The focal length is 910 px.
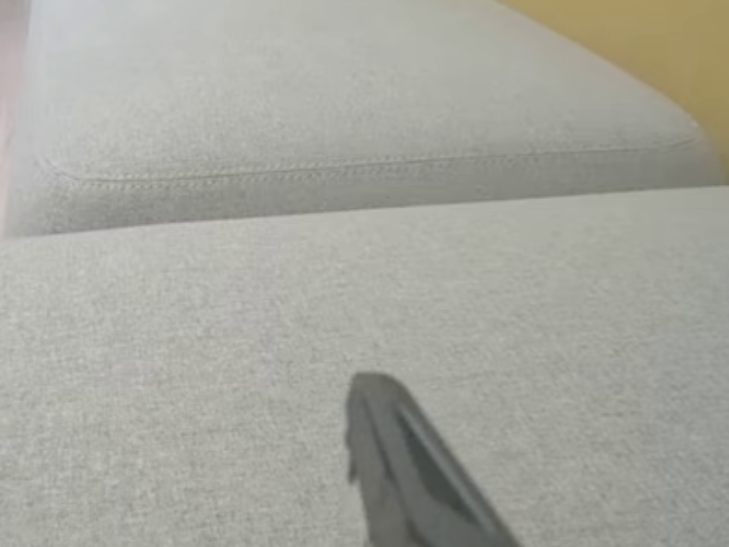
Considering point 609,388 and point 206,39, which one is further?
point 206,39

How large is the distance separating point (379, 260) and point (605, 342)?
11.2cm

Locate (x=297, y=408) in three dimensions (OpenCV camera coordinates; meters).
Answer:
(-0.024, 0.049, 0.328)

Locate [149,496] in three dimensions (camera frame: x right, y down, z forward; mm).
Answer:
(-69, 72, 283)

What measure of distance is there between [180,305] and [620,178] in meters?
0.454

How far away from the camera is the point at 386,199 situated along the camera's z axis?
695 mm

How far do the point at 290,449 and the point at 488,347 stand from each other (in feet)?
0.331

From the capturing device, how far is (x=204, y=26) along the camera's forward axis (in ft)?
2.898

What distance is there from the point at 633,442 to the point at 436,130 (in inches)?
16.66

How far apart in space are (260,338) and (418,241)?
130 millimetres

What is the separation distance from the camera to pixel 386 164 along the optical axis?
0.687m

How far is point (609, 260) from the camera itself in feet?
1.490

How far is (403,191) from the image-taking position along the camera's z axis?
2.294 ft

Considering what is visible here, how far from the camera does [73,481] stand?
28.6 centimetres

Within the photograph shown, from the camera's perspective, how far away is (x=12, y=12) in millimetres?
2550

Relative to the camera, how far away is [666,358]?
1.226 ft

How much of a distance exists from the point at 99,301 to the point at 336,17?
0.587m

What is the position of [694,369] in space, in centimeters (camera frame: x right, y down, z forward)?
(12.0, 3.7, 36.8)

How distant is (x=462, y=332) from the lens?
1.253 ft
